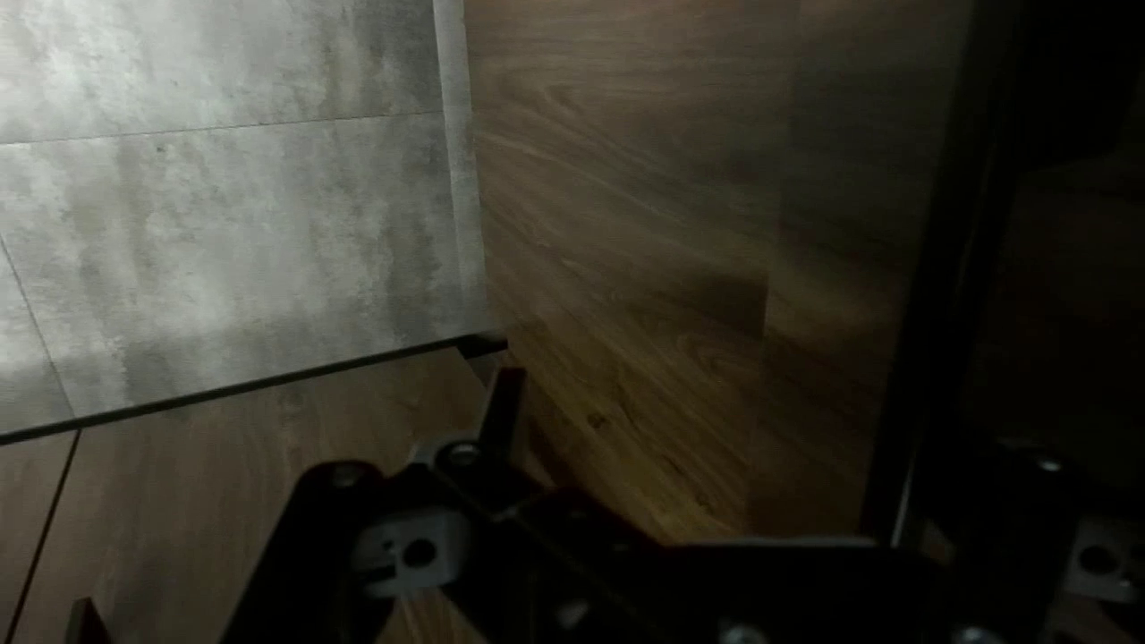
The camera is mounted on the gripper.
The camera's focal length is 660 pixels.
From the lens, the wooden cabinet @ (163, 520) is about 0.535 meters away.
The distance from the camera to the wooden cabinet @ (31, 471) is 0.599 meters.
